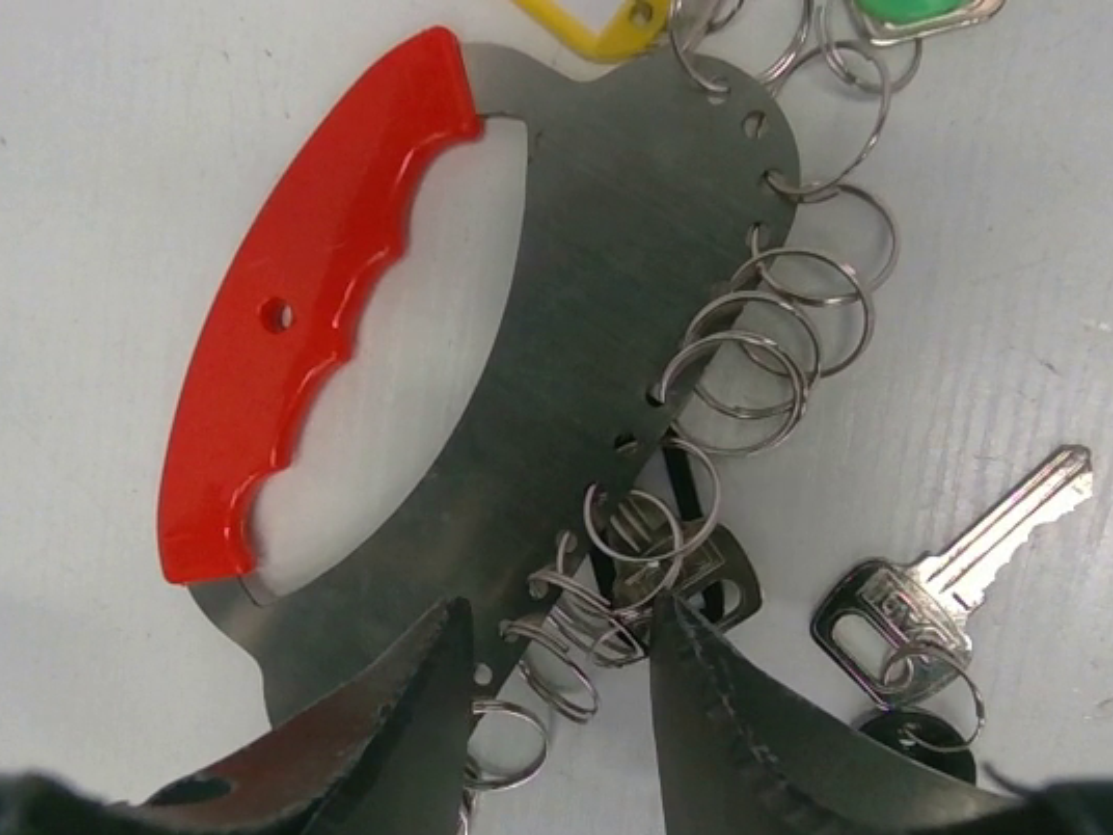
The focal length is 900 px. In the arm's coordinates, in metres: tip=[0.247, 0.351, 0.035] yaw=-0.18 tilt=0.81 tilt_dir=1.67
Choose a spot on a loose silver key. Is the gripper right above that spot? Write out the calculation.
Loose silver key: pixel (954, 582)
Spot straight below the gripper: (585, 594)
Error right in the picture ≈ 0.063 m
Error up in the picture ≈ 0.004 m
Picture right, in the arm's axes = (cos(yaw), sin(yaw)) = (cos(-0.18), sin(-0.18)) = (0.984, -0.179)
Picture up, in the arm's axes = (-sin(yaw), cos(yaw)) = (0.179, 0.984)
Move = error right * picture right + error up * picture up = 0.063 * (0.984, -0.179) + 0.004 * (0.179, 0.984) = (0.063, -0.007) m
Goal = tip + move = (0.247, 0.351) + (0.063, -0.007) = (0.310, 0.344) m
Length of the move = sqrt(0.063^2 + (-0.007)^2) = 0.063 m
Lined up (within 0.02 m)? 0.063 >= 0.02, so no
